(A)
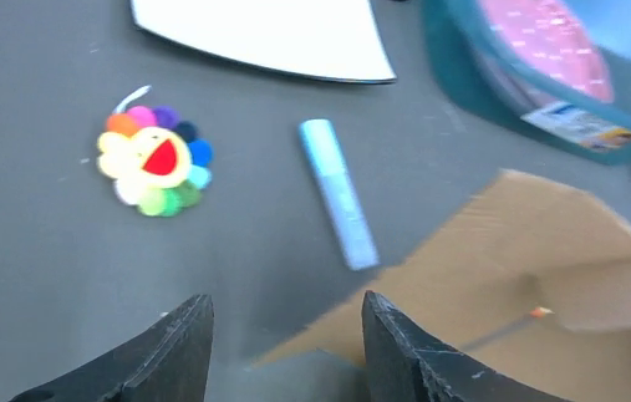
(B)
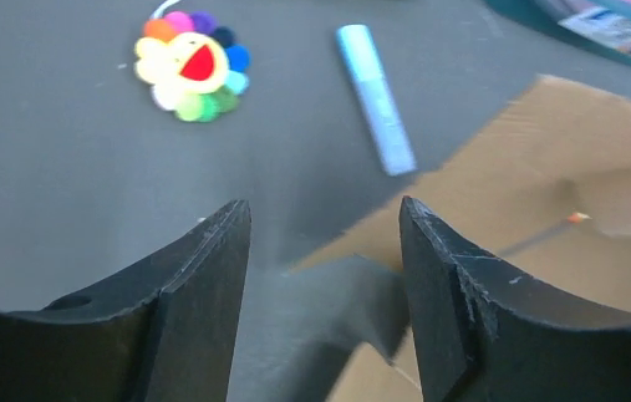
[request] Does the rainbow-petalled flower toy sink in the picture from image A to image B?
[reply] no
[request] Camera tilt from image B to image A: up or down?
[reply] up
